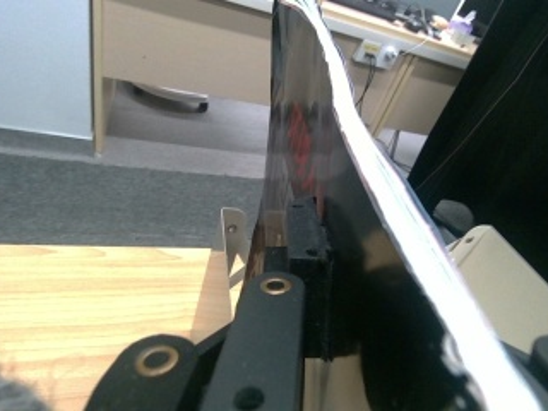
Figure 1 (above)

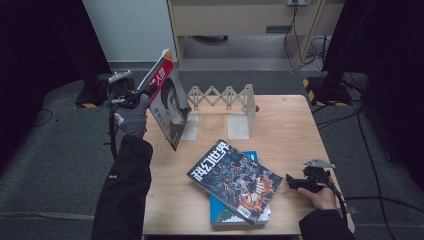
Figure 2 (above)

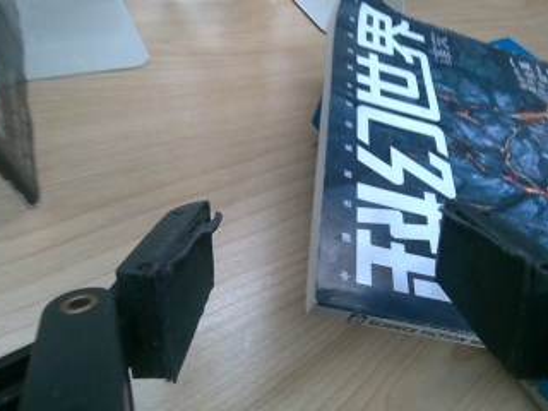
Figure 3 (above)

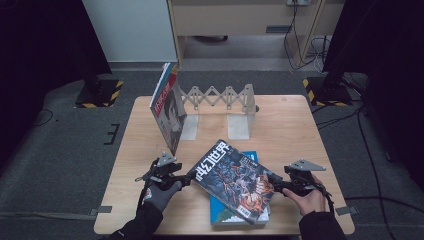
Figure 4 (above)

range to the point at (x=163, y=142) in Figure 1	1.72 m
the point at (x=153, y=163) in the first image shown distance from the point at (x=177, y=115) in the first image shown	0.44 m
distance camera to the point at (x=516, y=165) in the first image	1.47 m
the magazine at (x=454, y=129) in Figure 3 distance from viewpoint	0.17 m
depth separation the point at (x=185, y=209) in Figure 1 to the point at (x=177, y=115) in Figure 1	0.50 m
